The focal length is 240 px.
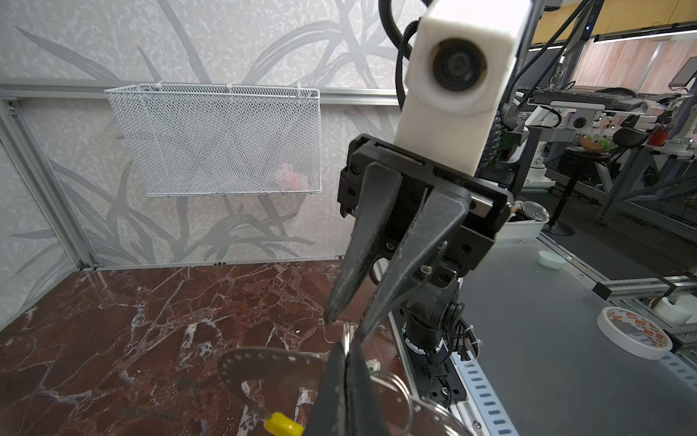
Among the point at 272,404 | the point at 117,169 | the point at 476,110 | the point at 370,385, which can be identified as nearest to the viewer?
the point at 370,385

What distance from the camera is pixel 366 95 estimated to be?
528 millimetres

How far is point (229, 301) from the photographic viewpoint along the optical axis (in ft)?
1.696

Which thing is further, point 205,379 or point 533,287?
point 533,287

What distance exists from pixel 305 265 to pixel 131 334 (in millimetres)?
346

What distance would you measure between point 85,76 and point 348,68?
1.685 ft

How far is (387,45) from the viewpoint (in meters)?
0.514

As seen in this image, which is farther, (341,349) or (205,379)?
(205,379)

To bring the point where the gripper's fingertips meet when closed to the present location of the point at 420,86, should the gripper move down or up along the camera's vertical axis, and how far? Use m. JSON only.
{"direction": "up", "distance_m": 0.102}

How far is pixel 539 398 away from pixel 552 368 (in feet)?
0.227

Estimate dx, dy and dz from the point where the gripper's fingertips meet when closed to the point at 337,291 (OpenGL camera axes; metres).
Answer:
(-0.003, 0.021, -0.012)

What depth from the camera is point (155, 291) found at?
0.528 meters

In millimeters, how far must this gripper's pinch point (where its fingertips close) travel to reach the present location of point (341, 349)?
10

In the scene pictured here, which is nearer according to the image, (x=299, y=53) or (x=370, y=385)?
(x=370, y=385)

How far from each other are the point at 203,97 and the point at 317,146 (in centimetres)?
23.6

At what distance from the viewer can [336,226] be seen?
0.697 meters

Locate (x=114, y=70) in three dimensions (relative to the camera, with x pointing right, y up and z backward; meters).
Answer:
(-0.454, 0.267, -0.476)

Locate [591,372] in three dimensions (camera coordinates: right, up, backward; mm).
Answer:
(417, -248, -417)

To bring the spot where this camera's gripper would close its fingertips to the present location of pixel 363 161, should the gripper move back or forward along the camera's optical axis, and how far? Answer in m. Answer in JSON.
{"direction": "forward", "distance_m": 0.054}

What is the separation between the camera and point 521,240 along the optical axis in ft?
2.432

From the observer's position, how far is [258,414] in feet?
1.141

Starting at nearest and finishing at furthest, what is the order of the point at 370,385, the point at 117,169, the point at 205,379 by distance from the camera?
the point at 370,385 → the point at 205,379 → the point at 117,169

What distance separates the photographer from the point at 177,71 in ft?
1.607

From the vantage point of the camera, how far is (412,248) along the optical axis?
116 millimetres

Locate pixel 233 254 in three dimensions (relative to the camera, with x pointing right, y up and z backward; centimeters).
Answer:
(-32.1, -9.8, -68.9)

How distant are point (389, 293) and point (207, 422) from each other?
39.2 cm

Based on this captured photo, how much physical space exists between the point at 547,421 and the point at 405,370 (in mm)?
205
